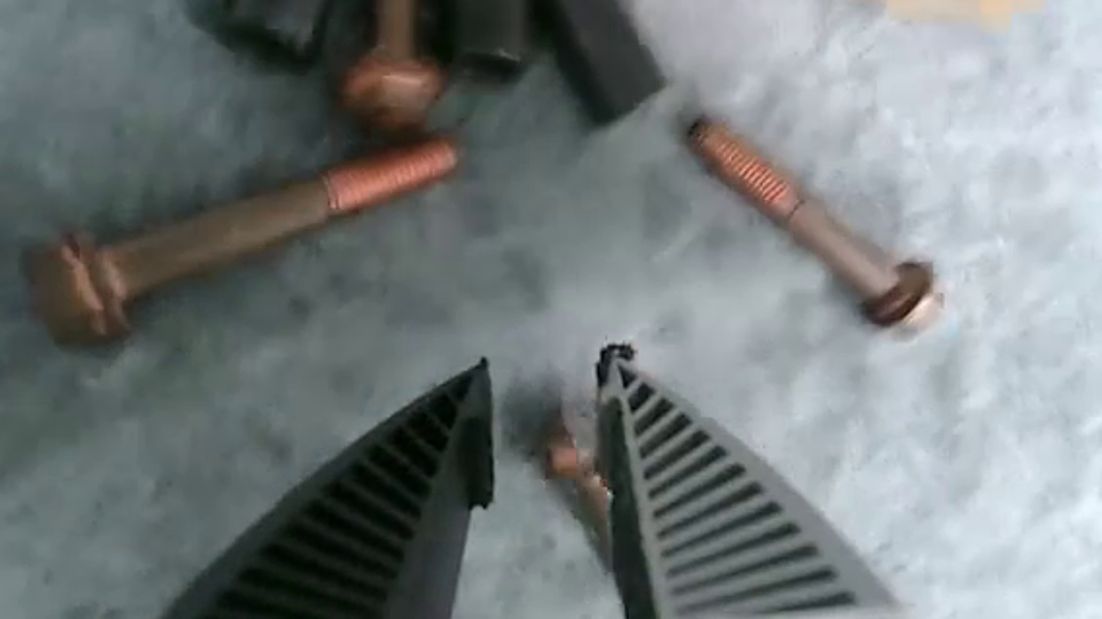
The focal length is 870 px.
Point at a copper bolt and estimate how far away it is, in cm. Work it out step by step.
Pixel: (897, 290)
Opposite edges: (701, 158), (935, 318)
Apparent span = sqrt((935 - 701)^2 + (318 - 158)^2) = 283 px
Physical span: about 6.9 cm
Depth = focal length * physical span / apparent span = 870 * 6.9 / 283 = 21.2 cm
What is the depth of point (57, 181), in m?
0.143
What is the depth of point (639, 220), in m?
0.192
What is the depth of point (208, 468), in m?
0.148
